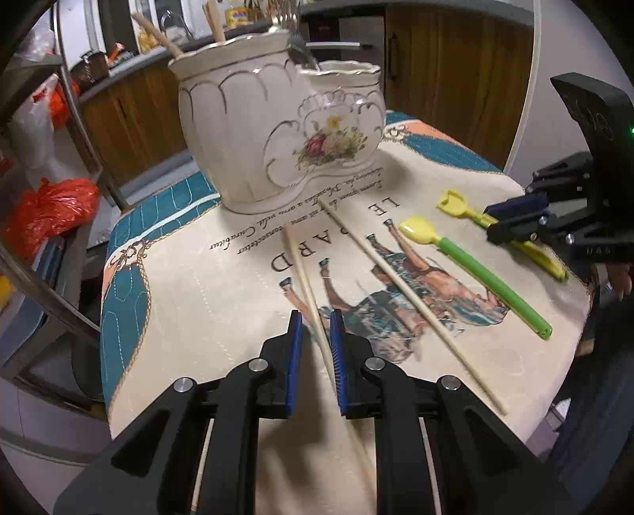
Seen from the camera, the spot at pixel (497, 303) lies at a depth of 4.8in.
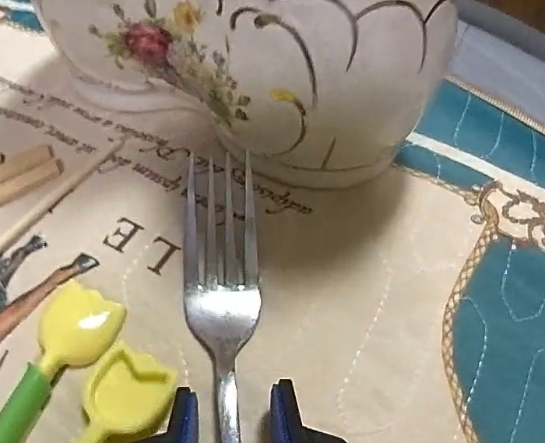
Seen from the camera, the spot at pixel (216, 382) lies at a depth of 5.1in.
